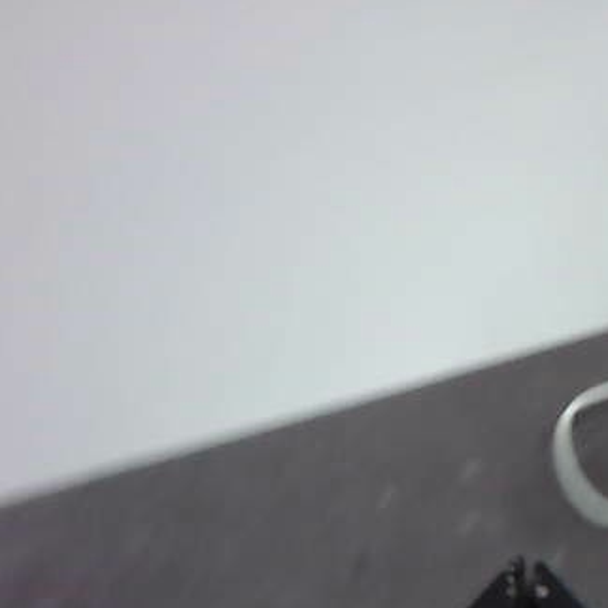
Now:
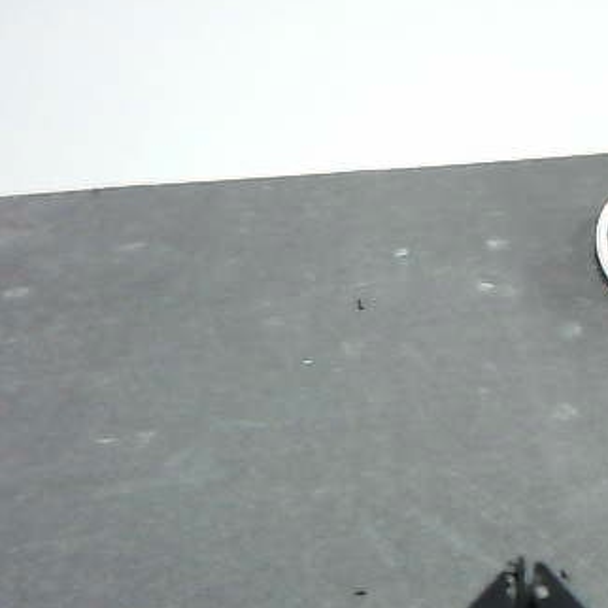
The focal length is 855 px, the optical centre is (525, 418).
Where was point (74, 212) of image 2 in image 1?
[77, 505]
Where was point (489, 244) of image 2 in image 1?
[465, 473]
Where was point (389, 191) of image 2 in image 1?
[364, 427]
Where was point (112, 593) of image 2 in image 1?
out of view
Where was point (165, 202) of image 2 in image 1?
[160, 479]
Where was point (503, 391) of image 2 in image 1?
out of view
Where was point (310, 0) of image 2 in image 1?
[266, 276]
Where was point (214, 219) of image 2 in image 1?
[208, 490]
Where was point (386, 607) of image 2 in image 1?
out of view
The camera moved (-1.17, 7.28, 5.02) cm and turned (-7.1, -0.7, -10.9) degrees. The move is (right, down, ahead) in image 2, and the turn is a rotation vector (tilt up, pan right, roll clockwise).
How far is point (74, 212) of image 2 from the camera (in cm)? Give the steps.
In image 1: (77, 505)
Lens distortion: small
With the camera's turn undone = (77, 505) rotated by (7.1, 0.7, 10.9) degrees = (91, 314)
Parallax in y = 314 − 212 = 102 px
Pixels from centre = 314 − 418 = -104 px
Depth = (focal length × move down − pixels from centre × move ahead) ÷ parallax = (855 × 7.28 − (-104) × 5.02) ÷ 102 = (6224.4 − (-522.08)) ÷ 102 = 6746.48 ÷ 102 = 66.1 cm
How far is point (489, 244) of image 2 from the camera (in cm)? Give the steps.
In image 1: (465, 473)
Lens distortion: small
With the camera's turn undone = (465, 473) rotated by (7.1, 0.7, 10.9) degrees = (476, 356)
Parallax in y = 356 − 244 = 112 px
Pixels from centre = 356 − 418 = -62 px
Depth = (focal length × move down − pixels from centre × move ahead) ÷ parallax = (855 × 7.28 − (-62) × 5.02) ÷ 112 = (6224.4 − (-311.24)) ÷ 112 = 6535.64 ÷ 112 = 58.4 cm
